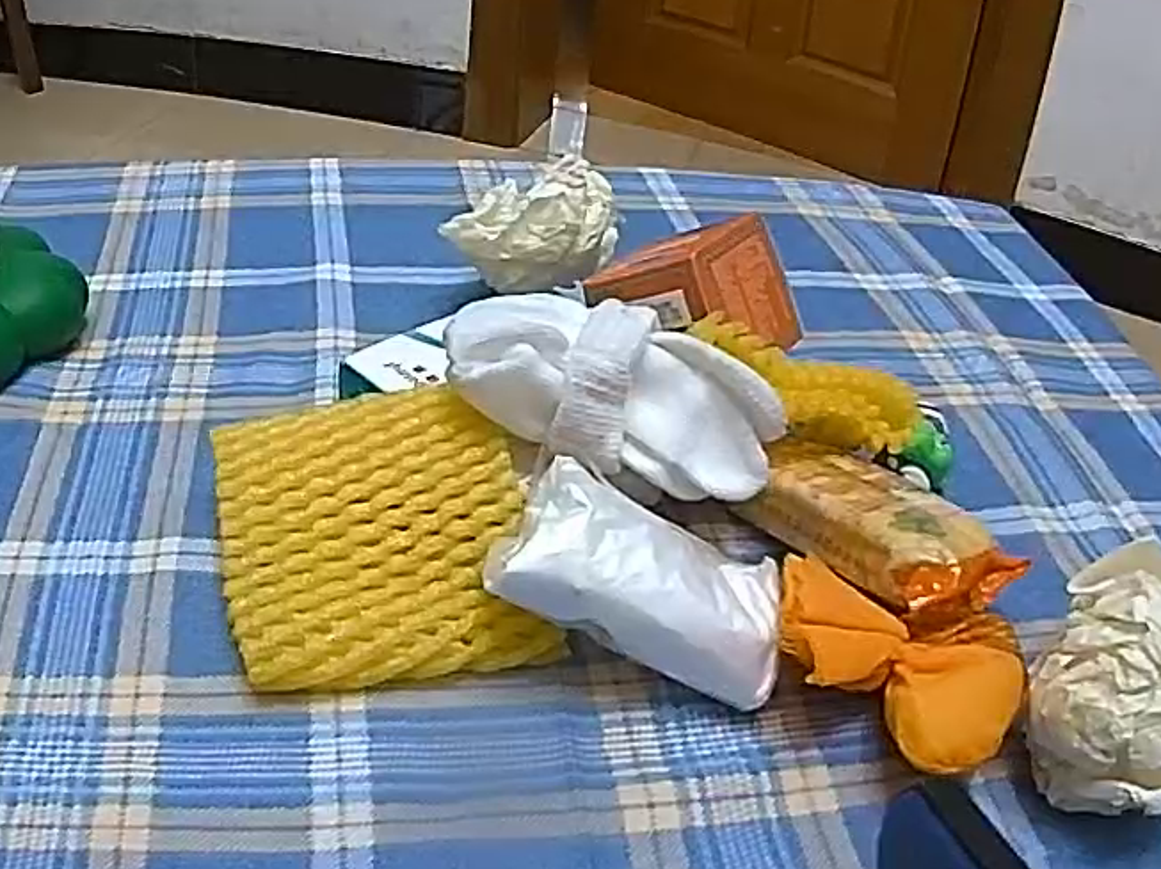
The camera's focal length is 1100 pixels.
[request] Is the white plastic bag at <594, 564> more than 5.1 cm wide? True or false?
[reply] False
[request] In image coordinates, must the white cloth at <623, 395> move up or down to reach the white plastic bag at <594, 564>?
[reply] down
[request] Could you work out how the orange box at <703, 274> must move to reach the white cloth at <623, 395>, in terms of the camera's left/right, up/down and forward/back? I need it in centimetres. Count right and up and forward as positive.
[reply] -3.2, -3.9, -4.2
